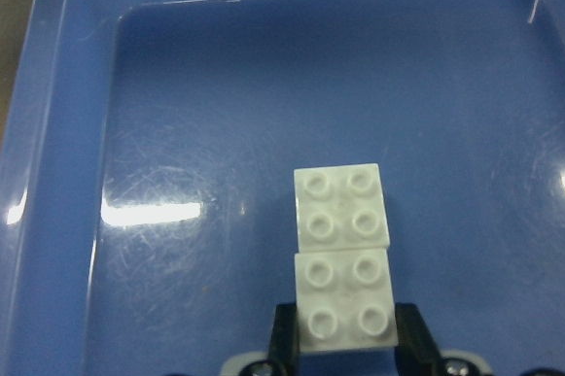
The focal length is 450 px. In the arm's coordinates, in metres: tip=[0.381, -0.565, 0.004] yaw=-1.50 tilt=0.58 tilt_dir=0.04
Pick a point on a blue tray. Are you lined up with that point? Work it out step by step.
Blue tray: at (58, 129)
Where the gripper would land: (347, 334)
Offset right in the image ≈ -0.111 m
Offset up in the image ≈ 0.075 m
Image right, in the arm's axes = (cos(yaw), sin(yaw)) = (cos(-1.50), sin(-1.50)) = (0.071, -0.997)
Image up, in the arm's axes = (-sin(yaw), cos(yaw)) = (0.997, 0.071)
Move = offset right * image right + offset up * image up = -0.111 * (0.071, -0.997) + 0.075 * (0.997, 0.071) = (0.067, 0.116) m
Goal = tip + move = (0.381, -0.565) + (0.067, 0.116) = (0.448, -0.449) m
Length of the move = sqrt(0.067^2 + 0.116^2) = 0.134 m
Lined up (within 0.02 m)? 0.134 >= 0.02, so no
